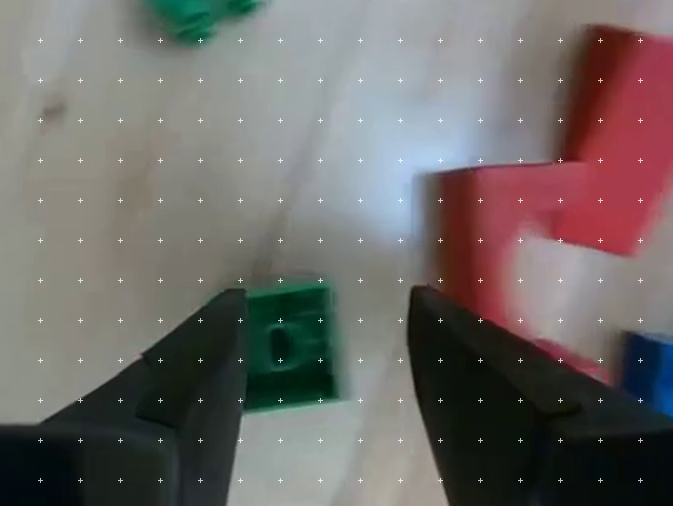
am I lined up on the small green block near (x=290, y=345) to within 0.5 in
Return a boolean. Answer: False
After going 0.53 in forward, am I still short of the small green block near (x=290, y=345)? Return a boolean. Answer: True
